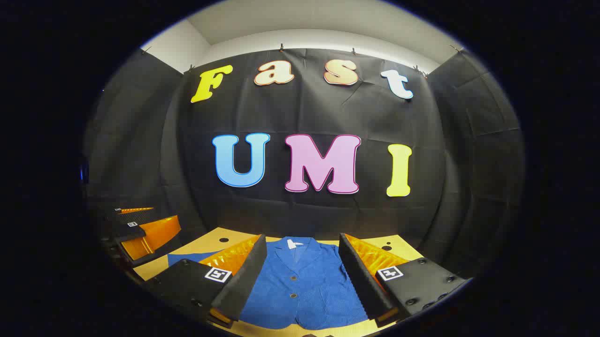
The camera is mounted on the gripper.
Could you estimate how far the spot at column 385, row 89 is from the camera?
688 millimeters.
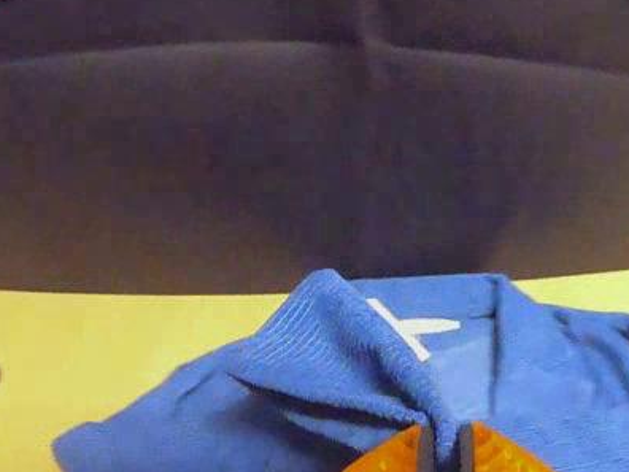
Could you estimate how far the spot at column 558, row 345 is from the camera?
355 millimeters.
